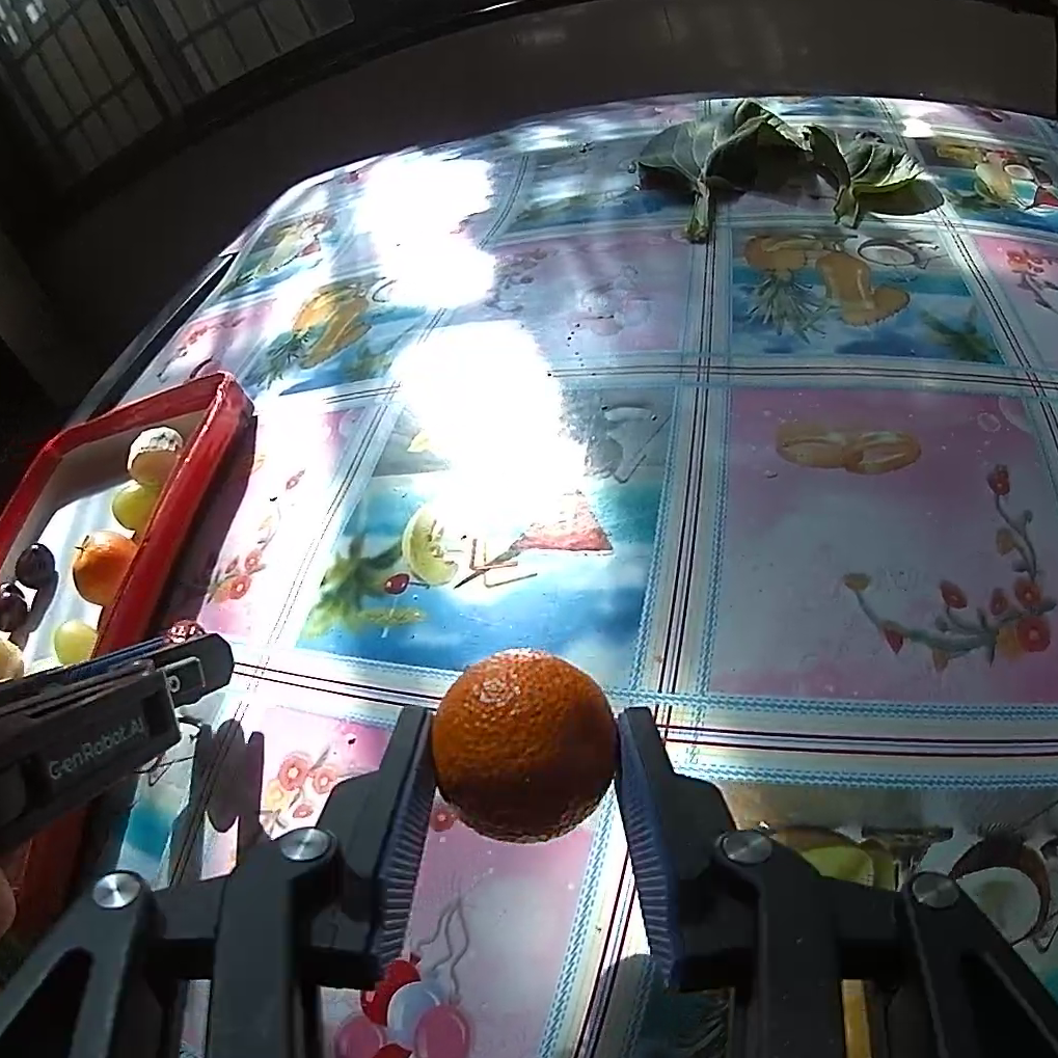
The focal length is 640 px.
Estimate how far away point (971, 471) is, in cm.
17.9
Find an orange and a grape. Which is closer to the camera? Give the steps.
Orange: at (525, 747), depth ≈ 10.1 cm
Grape: at (6, 606), depth ≈ 27.7 cm
Comparison: 10.1 < 27.7
Closer: orange
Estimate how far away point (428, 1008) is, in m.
0.136
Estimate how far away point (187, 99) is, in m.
1.185
